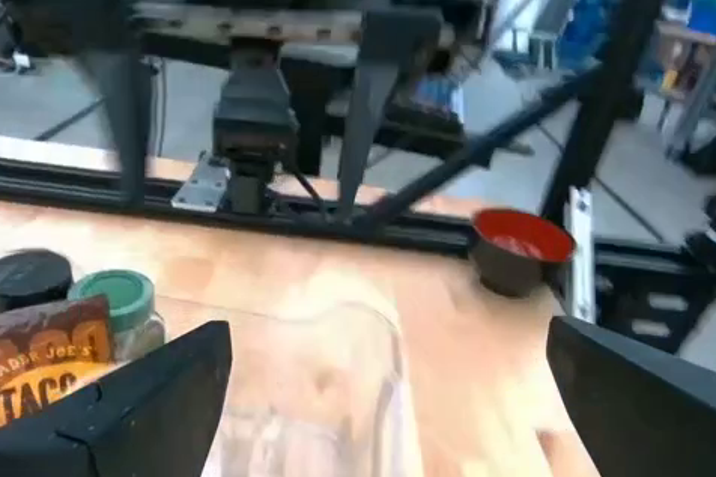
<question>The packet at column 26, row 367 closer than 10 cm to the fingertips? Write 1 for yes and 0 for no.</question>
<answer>0</answer>
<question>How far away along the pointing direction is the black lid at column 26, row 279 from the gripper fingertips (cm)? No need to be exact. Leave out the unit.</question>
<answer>15</answer>
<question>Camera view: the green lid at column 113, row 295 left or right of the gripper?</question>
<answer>left</answer>
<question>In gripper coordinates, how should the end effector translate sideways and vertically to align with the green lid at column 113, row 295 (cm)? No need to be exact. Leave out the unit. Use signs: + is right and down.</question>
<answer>[-14, 6]</answer>
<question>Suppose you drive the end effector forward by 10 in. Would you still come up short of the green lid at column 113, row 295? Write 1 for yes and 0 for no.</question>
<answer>0</answer>
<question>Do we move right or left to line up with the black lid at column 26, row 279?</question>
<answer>left</answer>
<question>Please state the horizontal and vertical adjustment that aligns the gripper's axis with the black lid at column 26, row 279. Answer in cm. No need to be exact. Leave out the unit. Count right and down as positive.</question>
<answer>[-18, 5]</answer>
